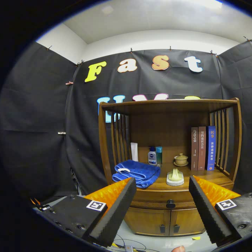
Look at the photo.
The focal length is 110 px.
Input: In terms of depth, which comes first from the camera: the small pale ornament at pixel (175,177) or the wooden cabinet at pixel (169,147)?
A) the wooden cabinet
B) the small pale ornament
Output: B
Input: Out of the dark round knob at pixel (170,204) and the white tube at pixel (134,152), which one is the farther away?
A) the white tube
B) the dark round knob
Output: A
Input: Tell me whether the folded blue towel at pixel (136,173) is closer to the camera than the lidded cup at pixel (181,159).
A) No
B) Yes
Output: B
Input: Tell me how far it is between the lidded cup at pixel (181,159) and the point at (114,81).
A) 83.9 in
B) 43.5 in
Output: B
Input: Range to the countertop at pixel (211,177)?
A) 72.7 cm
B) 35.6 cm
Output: B
